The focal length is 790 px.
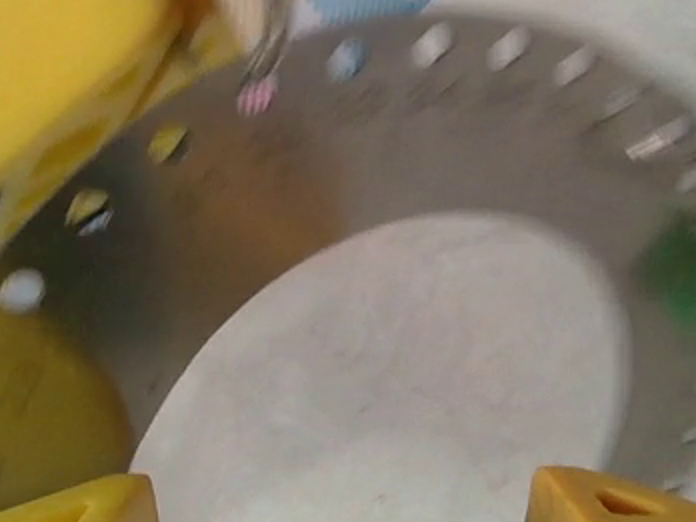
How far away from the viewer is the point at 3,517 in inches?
3.15

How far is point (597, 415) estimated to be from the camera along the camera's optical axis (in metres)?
0.36

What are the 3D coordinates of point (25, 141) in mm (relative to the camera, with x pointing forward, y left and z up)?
(88, 37, 14)

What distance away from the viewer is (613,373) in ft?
1.22

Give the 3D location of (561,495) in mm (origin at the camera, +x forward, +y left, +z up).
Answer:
(83, -22, -24)

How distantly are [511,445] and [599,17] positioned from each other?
0.34m

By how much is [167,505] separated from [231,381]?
91 millimetres

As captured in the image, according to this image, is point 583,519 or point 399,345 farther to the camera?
point 399,345

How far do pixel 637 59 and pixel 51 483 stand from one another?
46.7cm

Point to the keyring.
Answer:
(497, 117)

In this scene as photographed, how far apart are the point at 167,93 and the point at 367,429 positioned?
0.37 meters

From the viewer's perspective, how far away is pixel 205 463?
50.8 centimetres

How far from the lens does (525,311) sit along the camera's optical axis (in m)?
0.43

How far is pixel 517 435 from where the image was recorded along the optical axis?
0.38 m

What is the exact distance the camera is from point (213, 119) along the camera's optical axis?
12.6 centimetres

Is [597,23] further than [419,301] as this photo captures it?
Yes

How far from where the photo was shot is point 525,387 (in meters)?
0.40

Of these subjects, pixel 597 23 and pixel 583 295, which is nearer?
pixel 583 295
